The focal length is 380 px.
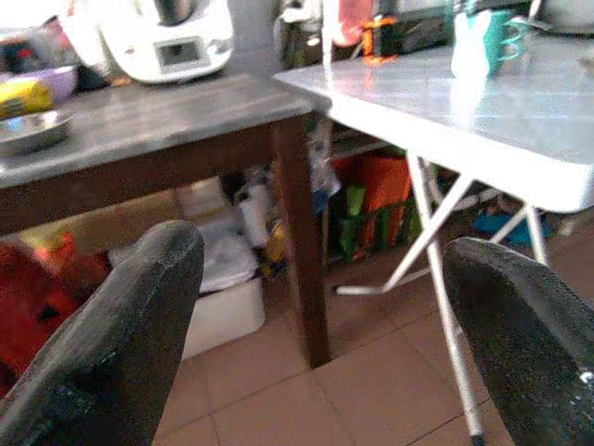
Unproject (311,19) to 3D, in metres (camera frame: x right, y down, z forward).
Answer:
(0.029, -0.534, 0.990)

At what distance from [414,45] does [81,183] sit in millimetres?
797

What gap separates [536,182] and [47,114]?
0.74 m

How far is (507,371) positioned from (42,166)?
1.985 ft

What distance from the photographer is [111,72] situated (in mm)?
1040

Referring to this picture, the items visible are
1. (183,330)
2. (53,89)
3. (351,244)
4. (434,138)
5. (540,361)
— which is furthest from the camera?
(351,244)

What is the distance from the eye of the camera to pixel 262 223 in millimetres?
1140

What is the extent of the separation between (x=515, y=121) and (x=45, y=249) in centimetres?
119.2

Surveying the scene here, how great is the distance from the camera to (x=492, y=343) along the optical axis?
80mm

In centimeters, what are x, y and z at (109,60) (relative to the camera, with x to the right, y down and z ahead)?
(-52.7, -44.2, 103.0)

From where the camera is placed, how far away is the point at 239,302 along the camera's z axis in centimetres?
105.8

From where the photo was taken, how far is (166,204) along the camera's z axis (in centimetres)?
110.8

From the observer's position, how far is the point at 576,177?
318 millimetres

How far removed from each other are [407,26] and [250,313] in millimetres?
894

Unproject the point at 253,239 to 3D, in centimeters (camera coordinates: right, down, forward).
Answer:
(-14.0, 5.4, 113.6)

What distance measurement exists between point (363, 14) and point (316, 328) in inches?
30.49

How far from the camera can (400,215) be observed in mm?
1258

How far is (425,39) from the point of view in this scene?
92.7cm

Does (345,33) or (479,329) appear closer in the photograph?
(479,329)

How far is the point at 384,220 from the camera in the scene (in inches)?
49.17

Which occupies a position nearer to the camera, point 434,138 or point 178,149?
point 434,138

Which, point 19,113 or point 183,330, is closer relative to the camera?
point 183,330

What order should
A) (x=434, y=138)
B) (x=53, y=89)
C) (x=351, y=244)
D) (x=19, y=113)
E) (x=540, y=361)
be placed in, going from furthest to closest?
(x=351, y=244), (x=53, y=89), (x=19, y=113), (x=434, y=138), (x=540, y=361)
